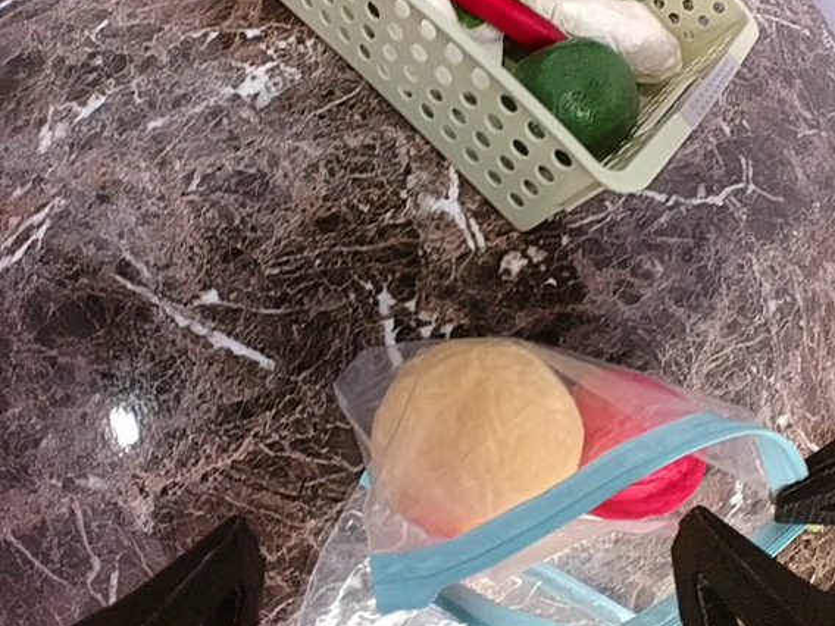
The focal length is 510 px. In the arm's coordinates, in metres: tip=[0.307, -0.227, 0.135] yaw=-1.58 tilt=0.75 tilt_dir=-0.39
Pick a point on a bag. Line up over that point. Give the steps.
Bag: at (534, 472)
Going straight down, the gripper lands at: (453, 536)
Gap right in the image ~ 0.031 m
Gap up in the image ~ 0.010 m
Image right, in the arm's axes = (cos(yaw), sin(yaw)) = (cos(-1.58), sin(-1.58)) = (-0.009, -1.000)
Image up, in the arm's axes = (-sin(yaw), cos(yaw)) = (1.000, -0.009)
Move = gap right * image right + gap up * image up = 0.031 * (-0.009, -1.000) + 0.010 * (1.000, -0.009) = (0.010, -0.031) m
Target = tip + move = (0.307, -0.227) + (0.010, -0.031) = (0.317, -0.258) m
Length of the move = sqrt(0.010**2 + (-0.031)**2) = 0.033 m
Already lined up (within 0.02 m)? 0.033 >= 0.02, so no
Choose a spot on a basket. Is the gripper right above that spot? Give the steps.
Basket: at (515, 152)
Going straight down, the gripper lands at: (453, 536)
Gap right in the image ~ 0.047 m
Gap up in the image ~ 0.132 m
Image right, in the arm's axes = (cos(yaw), sin(yaw)) = (cos(-1.58), sin(-1.58)) = (-0.009, -1.000)
Image up, in the arm's axes = (-sin(yaw), cos(yaw)) = (1.000, -0.009)
Move = gap right * image right + gap up * image up = 0.047 * (-0.009, -1.000) + 0.132 * (1.000, -0.009) = (0.132, -0.048) m
Target = tip + move = (0.307, -0.227) + (0.132, -0.048) = (0.439, -0.275) m
Length of the move = sqrt(0.132**2 + (-0.048)**2) = 0.140 m
Lined up (within 0.02 m)? 0.140 >= 0.02, so no
